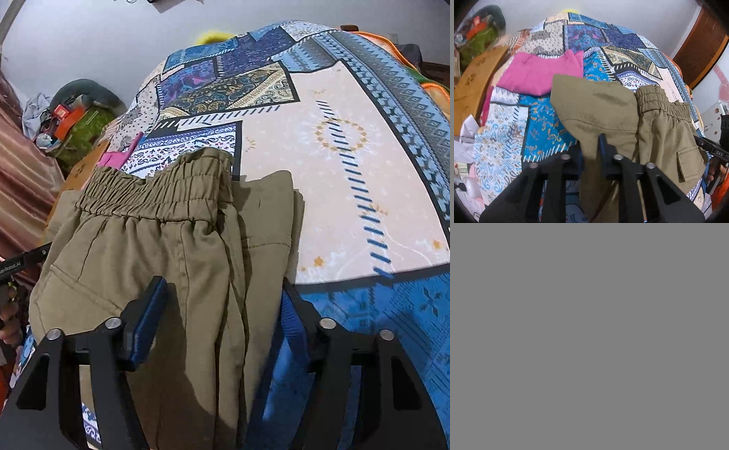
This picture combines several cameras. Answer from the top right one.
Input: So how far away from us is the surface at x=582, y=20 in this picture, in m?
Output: around 0.420 m
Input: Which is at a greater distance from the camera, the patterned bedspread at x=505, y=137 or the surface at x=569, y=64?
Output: the surface at x=569, y=64
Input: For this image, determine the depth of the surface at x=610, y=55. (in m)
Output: around 0.262 m
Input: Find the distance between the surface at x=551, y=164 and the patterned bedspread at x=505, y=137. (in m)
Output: around 0.170 m
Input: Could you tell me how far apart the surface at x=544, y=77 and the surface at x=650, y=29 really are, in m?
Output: around 1.824 m
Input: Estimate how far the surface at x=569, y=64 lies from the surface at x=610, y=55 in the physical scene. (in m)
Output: around 0.114 m
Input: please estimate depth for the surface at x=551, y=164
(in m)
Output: around 0.065 m
